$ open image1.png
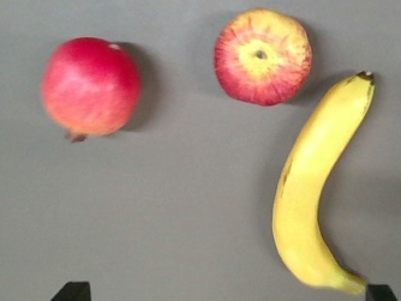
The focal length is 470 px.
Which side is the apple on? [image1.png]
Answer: Right.
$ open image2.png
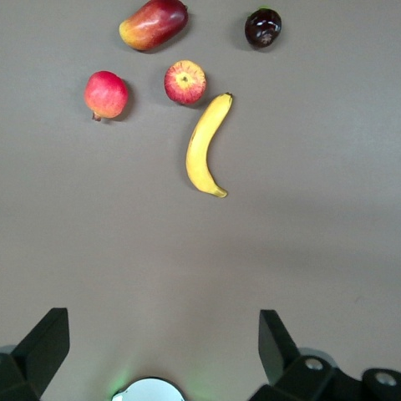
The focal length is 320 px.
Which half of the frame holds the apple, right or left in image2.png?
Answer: Left.
